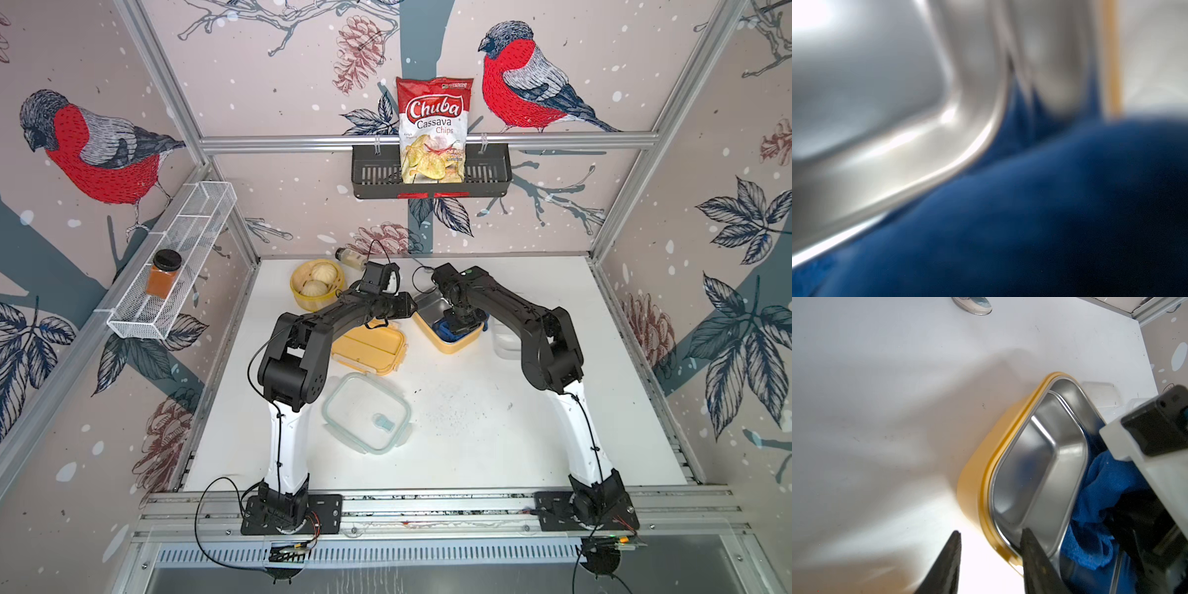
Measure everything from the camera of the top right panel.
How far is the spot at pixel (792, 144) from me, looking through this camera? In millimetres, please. 68 millimetres
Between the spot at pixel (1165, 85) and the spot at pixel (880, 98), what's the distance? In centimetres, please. 18 centimetres
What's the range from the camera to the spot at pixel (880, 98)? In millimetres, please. 71 millimetres
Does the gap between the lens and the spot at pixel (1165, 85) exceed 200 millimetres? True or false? False
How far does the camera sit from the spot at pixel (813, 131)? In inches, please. 3 inches
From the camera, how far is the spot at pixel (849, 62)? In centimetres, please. 7 centimetres
